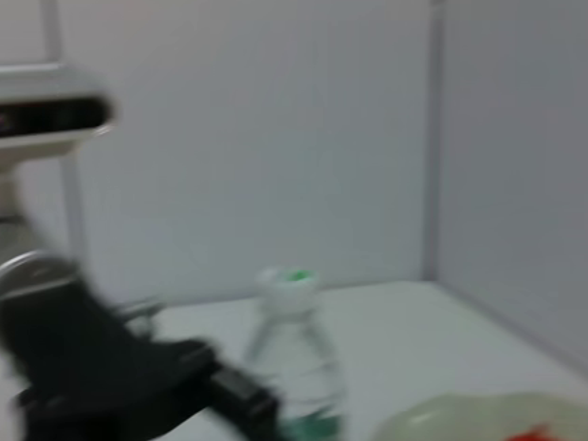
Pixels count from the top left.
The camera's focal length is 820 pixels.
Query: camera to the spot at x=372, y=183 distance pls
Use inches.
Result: 37.0 in
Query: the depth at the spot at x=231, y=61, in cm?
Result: 85.8 cm
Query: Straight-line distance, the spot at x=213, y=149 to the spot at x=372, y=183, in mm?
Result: 189 mm
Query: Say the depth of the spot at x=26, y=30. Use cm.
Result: 79.4 cm
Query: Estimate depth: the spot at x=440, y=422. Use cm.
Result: 55.0 cm
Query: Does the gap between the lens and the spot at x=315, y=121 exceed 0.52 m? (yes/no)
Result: yes
